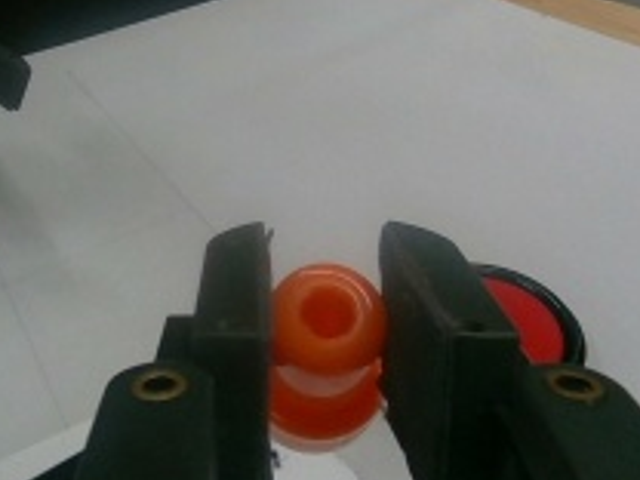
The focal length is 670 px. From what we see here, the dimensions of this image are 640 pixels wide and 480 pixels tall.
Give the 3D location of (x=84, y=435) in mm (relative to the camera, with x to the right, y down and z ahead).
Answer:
(-80, 66, 221)

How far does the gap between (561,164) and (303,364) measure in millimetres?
273

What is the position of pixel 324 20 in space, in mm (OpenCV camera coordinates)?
(2, -159, 485)

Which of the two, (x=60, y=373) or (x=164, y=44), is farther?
(x=164, y=44)

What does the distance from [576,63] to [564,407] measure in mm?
388

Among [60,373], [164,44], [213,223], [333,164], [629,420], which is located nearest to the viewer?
[629,420]

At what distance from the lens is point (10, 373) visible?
0.797ft

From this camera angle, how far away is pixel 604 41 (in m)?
0.43

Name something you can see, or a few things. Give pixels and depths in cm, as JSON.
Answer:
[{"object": "orange spool", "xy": [324, 349], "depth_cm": 9.1}, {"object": "red disc", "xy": [533, 315], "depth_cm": 23.9}]

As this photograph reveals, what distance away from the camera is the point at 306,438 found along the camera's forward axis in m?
0.10

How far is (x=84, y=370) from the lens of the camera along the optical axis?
0.24 meters

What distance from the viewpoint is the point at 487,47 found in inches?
17.23

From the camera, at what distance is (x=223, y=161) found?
1.148 feet

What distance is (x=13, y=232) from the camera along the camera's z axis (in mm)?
311

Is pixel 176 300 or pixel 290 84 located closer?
pixel 176 300

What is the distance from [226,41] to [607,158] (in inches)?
10.39

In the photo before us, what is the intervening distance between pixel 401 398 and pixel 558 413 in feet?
0.08

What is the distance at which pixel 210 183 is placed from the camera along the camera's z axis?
1.100ft
